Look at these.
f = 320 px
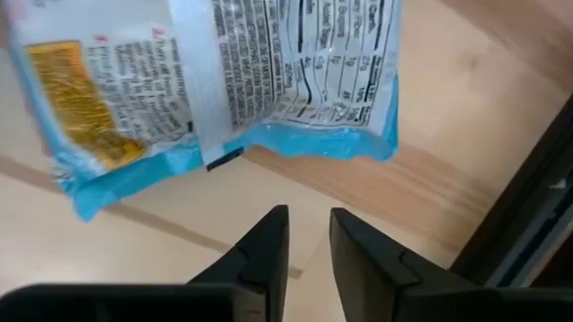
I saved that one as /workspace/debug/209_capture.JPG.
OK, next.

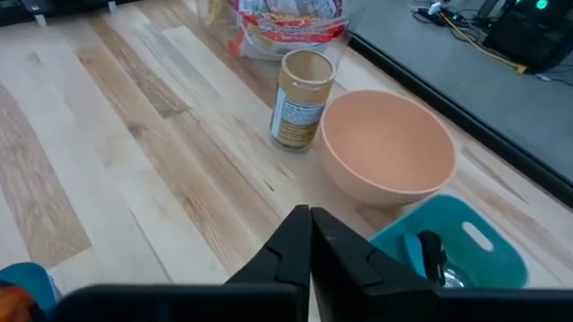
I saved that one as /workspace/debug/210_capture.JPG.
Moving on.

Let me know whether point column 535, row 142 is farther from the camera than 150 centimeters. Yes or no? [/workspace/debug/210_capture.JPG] yes
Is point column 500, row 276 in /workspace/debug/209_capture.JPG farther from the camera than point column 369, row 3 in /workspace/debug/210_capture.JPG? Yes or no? no
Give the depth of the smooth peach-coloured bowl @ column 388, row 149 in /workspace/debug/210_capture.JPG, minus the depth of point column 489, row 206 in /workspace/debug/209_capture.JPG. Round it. 25 centimeters
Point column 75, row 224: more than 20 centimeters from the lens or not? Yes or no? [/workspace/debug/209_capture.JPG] no
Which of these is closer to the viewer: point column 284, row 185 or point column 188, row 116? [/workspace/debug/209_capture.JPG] point column 188, row 116
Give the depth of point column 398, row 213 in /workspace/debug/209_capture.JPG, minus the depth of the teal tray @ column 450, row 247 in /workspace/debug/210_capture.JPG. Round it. -19 centimeters
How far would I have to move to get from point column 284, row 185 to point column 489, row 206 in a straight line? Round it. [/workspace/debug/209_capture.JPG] 10 centimeters
